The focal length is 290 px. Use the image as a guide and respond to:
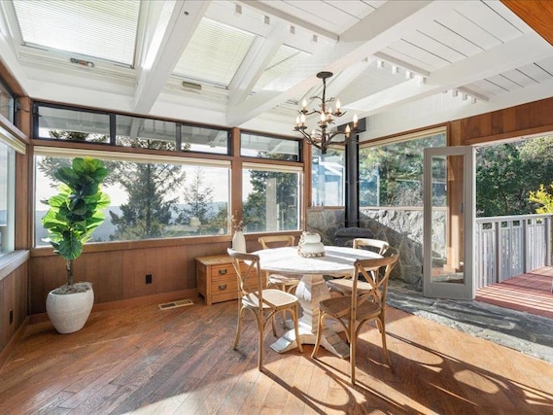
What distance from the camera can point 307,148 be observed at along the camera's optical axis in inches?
203

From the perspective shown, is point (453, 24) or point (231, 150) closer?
point (453, 24)

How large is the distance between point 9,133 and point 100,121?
1.04m

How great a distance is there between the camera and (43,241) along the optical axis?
11.2 ft

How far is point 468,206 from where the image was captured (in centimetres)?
394

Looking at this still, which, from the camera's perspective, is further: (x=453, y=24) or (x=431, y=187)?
(x=431, y=187)

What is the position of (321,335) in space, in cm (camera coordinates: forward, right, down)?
(254, 39, 112)

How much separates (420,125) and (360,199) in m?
1.68

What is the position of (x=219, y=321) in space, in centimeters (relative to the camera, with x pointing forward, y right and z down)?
(330, -64, 128)

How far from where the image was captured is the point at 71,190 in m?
3.07

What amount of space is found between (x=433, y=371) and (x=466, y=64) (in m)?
2.80

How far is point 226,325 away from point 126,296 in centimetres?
149

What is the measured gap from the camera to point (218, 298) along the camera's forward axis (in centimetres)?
385

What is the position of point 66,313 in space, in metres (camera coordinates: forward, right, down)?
(2.95, -2.09, 1.05)

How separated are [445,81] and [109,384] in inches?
159

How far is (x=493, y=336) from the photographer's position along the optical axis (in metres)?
2.80

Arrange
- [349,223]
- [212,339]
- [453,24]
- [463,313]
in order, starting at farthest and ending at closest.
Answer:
[349,223] → [463,313] → [212,339] → [453,24]

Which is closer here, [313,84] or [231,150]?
[313,84]

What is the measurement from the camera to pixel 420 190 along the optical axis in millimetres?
4624

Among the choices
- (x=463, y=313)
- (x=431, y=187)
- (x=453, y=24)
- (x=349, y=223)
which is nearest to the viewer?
(x=453, y=24)

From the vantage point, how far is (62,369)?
2.37 meters

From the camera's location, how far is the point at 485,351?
254cm

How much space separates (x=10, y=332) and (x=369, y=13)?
4.04 meters
